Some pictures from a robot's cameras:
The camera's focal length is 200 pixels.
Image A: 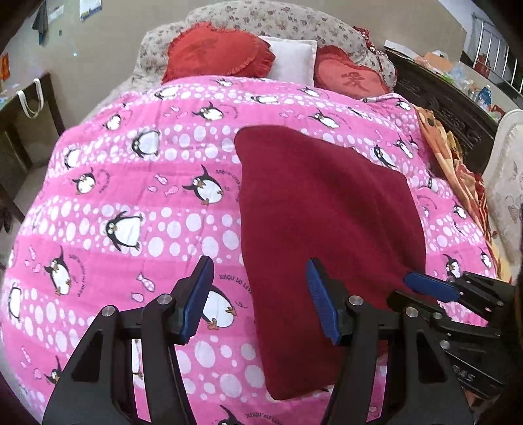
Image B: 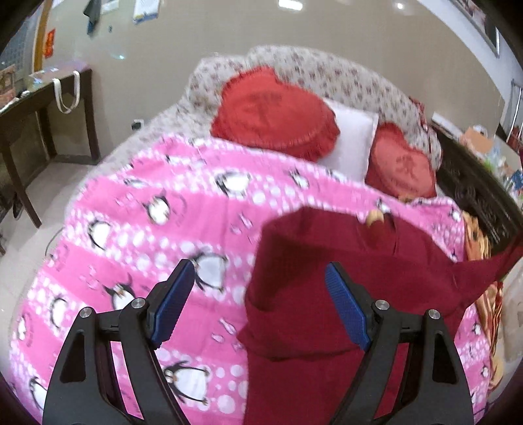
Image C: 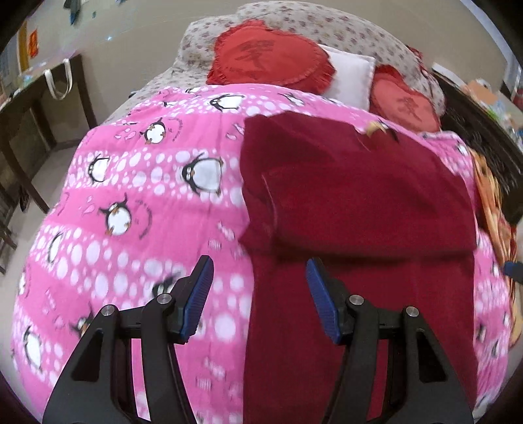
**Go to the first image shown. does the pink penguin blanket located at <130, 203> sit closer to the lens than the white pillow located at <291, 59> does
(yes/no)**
yes

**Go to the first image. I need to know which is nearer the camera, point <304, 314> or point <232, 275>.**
point <304, 314>

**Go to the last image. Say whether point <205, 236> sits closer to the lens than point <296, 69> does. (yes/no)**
yes

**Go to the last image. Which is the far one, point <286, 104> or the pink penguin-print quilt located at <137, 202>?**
point <286, 104>

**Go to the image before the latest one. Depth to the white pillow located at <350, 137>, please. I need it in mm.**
630 millimetres

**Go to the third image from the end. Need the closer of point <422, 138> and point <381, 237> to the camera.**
point <381, 237>

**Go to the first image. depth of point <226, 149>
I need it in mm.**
268 millimetres

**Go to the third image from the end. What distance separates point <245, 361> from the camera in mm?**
142 millimetres

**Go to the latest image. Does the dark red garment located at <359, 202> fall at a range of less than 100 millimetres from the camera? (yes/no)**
no

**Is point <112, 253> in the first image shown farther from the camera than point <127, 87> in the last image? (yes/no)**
no

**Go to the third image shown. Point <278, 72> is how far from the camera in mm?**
492 millimetres

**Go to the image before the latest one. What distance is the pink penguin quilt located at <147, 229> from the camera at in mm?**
239 millimetres

